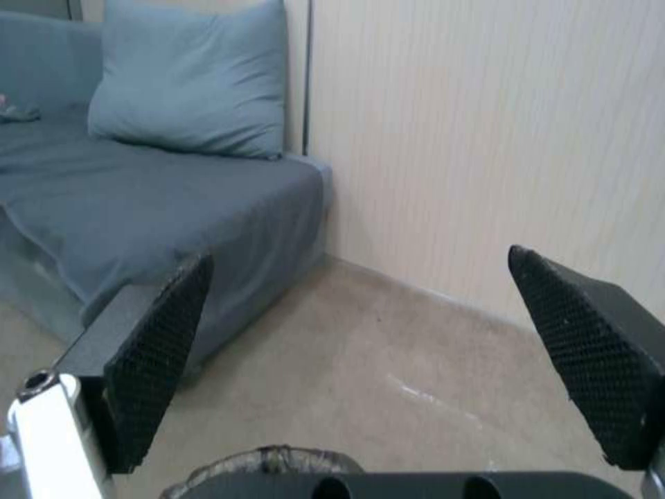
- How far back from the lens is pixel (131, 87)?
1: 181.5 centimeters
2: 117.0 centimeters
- 2
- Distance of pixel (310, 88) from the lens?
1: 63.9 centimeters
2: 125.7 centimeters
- 2
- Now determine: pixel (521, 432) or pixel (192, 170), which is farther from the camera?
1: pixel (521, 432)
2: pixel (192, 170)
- 2
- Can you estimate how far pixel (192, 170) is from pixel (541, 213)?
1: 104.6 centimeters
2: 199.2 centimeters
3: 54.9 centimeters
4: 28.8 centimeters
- 1
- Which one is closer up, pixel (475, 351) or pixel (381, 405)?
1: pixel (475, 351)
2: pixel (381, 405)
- 2
